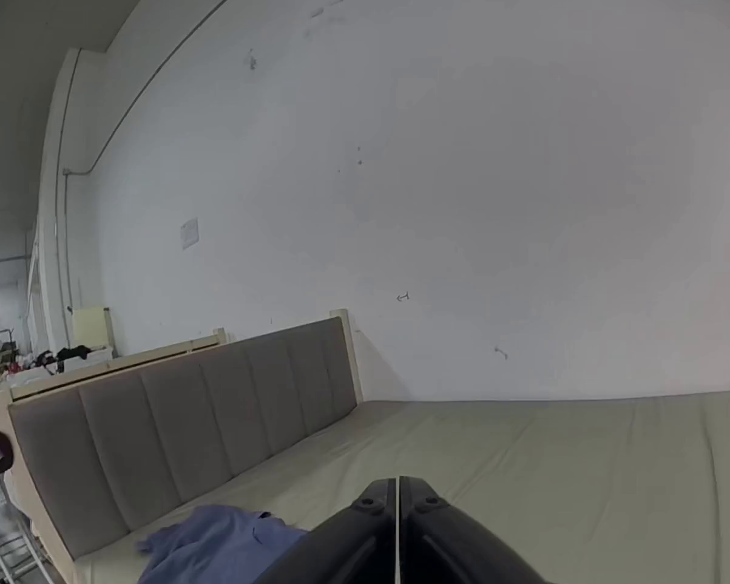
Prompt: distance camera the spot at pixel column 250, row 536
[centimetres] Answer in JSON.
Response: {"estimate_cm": 51.2}

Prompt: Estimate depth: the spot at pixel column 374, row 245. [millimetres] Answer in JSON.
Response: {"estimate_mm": 1293}

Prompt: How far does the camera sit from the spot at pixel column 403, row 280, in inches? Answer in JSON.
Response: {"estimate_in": 48.9}

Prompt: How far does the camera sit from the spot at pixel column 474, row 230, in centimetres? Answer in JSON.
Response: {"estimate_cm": 108.5}

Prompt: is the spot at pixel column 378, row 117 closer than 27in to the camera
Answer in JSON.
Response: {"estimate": false}

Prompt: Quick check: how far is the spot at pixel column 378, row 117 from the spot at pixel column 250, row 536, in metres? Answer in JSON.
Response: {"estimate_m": 1.371}

